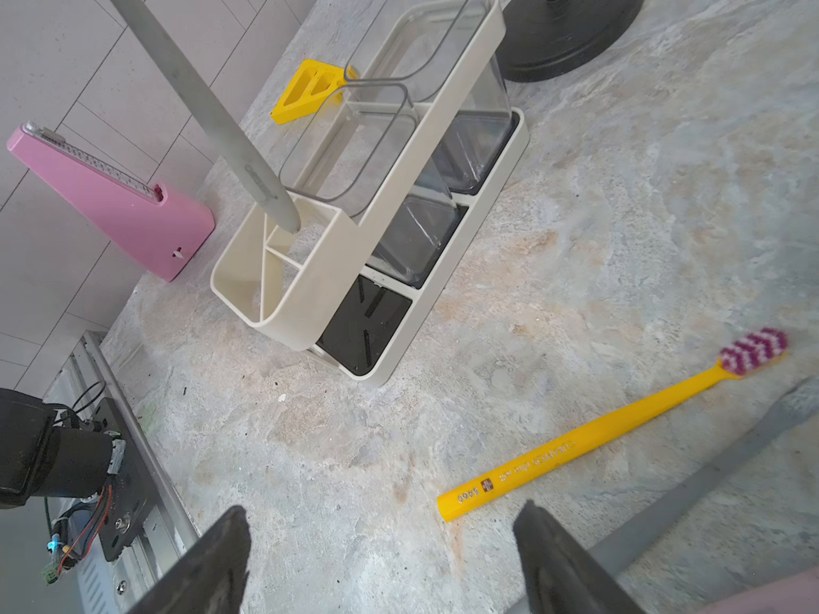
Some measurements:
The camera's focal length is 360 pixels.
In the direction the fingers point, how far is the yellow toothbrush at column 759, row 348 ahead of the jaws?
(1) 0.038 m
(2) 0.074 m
(2) 0.074 m
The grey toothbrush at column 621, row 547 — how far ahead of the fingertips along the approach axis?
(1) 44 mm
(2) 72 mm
(1) 44 mm
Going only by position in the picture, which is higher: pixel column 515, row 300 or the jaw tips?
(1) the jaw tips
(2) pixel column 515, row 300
(2) pixel column 515, row 300
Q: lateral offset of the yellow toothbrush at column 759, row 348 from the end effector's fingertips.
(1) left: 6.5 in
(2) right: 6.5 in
(2) right: 6.5 in
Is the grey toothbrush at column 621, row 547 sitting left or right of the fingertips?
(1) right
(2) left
(1) right
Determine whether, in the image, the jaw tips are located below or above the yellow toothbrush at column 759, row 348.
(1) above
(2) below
(2) below
